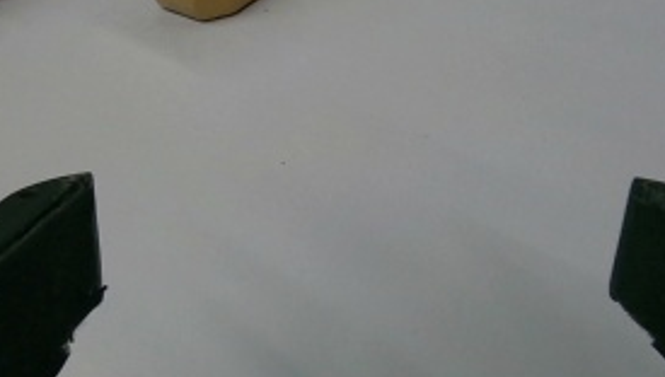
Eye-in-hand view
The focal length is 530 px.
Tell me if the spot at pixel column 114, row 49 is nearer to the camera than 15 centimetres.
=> No.
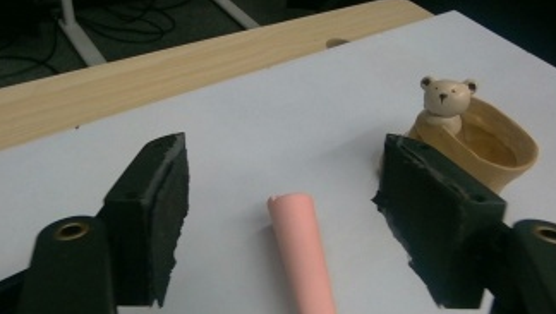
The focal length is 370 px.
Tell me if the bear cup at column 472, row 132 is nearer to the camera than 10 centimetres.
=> No.
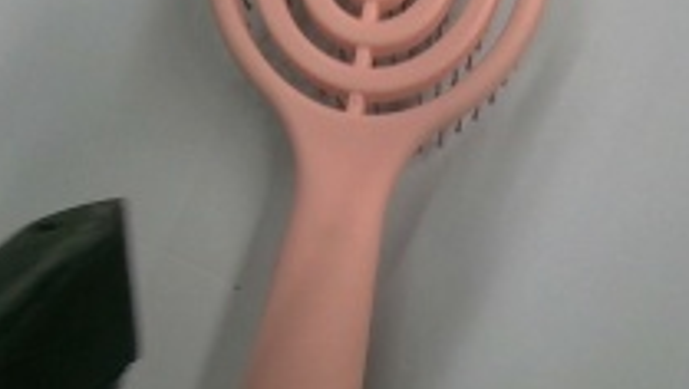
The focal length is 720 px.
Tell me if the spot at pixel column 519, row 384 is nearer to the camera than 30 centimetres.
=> Yes.
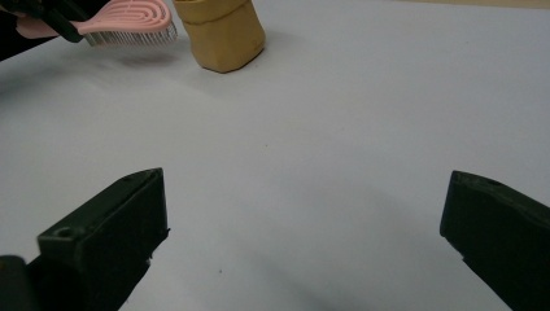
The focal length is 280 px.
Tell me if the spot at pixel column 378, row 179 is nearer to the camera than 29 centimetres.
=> Yes.
